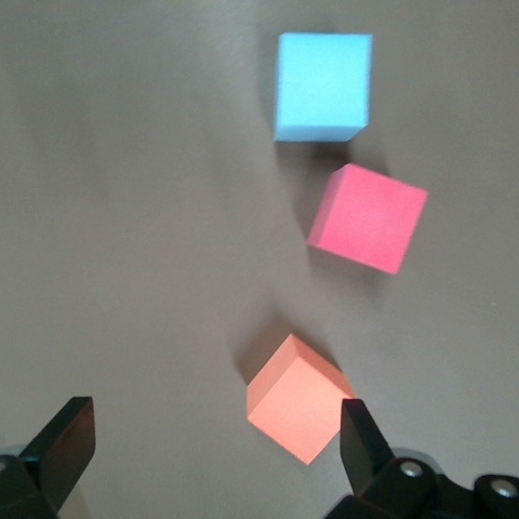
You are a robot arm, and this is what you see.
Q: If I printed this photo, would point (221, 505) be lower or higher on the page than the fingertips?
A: Lower.
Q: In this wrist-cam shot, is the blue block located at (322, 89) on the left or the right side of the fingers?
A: Right.
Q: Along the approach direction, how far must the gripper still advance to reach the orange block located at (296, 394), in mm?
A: Roughly 135 mm.
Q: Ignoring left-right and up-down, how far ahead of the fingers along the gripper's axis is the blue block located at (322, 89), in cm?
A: Roughly 13.3 cm.
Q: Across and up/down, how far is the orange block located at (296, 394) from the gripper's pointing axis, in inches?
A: 1.9 in to the right and 1.7 in down.
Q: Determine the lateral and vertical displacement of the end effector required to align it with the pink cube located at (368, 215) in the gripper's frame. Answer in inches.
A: 3.8 in to the right and 3.3 in up.
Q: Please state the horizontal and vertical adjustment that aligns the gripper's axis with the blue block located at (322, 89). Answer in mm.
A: 64 mm to the right and 169 mm up.
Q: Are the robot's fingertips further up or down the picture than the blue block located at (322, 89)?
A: Down.
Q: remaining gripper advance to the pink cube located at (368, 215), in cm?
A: Roughly 13.3 cm.
